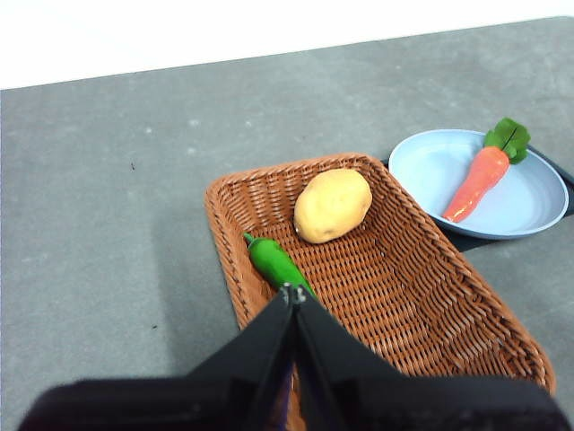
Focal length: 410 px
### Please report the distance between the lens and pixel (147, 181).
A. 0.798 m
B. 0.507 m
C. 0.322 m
B

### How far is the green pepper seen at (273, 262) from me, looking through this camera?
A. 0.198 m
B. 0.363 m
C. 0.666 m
B

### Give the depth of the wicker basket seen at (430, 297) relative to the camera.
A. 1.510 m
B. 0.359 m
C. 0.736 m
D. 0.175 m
B

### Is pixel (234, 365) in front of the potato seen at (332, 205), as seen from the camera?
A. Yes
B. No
A

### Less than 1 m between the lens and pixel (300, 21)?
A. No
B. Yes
B

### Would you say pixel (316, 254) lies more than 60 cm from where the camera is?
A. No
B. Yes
A

